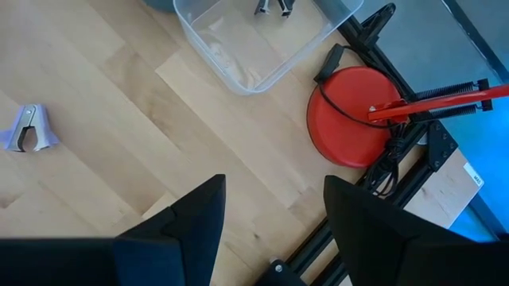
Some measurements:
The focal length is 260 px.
[request] By how much should the gripper move forward to bring its tips level with the staple remover near (29, 130)? Roughly is fine.
[reply] 184 millimetres
[request] Relative to the hand, does the staple remover near (29, 130) fall on the left or right?
[reply] left
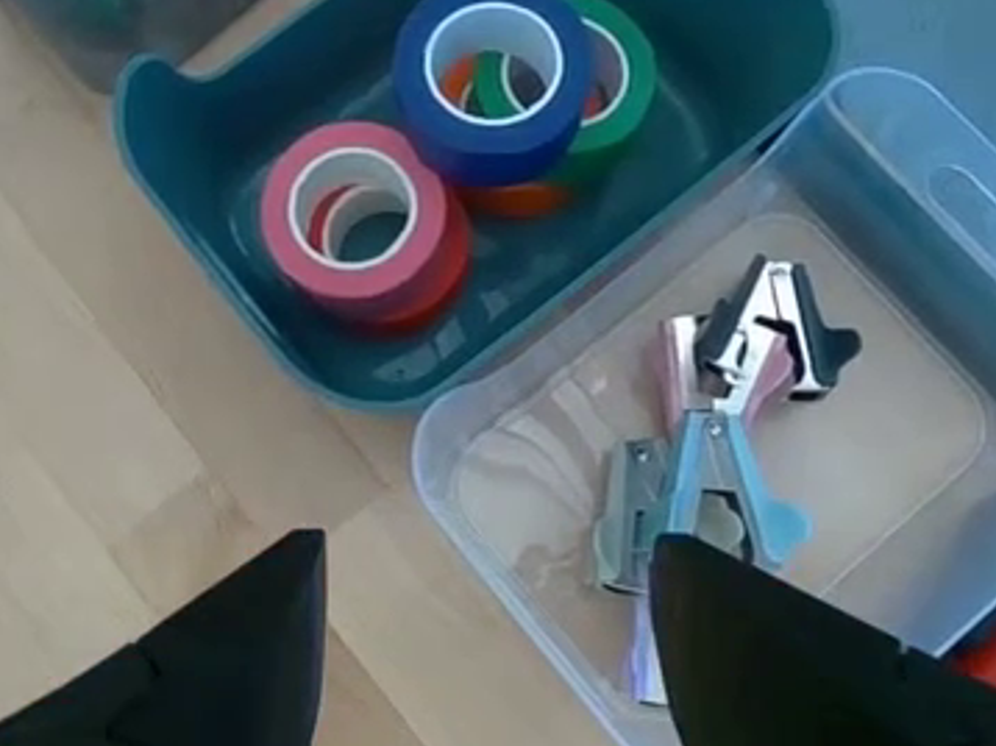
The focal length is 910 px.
[request] By how much should the gripper move forward to bring its tips level with the teal bin near (223, 171)? Roughly is fine.
[reply] 256 millimetres
[request] Relative to the hand, does the teal bin near (223, 171) fall on the left or right?
[reply] left
